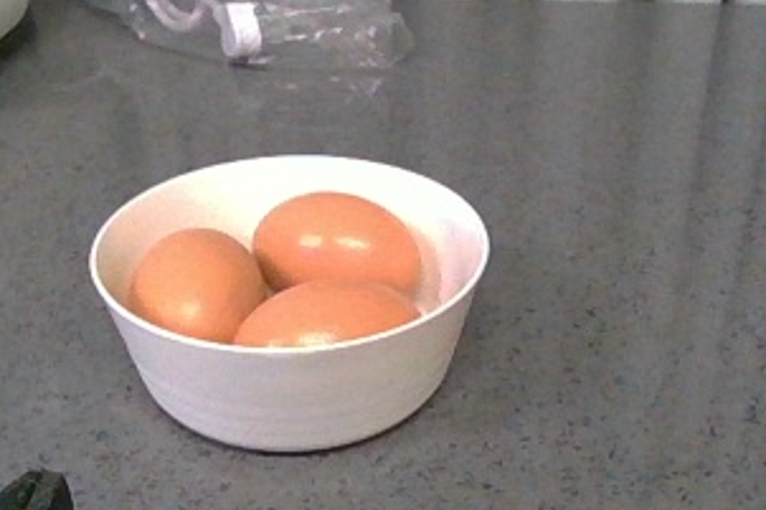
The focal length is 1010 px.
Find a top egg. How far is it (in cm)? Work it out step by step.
Location: (325, 234)
Edge pixels: (255, 236), (417, 246)
Size in the image = √((417 − 255)² + (246 − 236)²) = 162 px
Physical size ≈ 5.3 cm
Depth = focal length × physical size / size in the image = 1010 × 5.3 / 162 = 33.0 cm
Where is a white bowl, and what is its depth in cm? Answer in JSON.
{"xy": [275, 399], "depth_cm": 26.9}
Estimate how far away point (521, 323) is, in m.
0.350
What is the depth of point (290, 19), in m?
0.576
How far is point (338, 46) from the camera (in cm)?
57.9
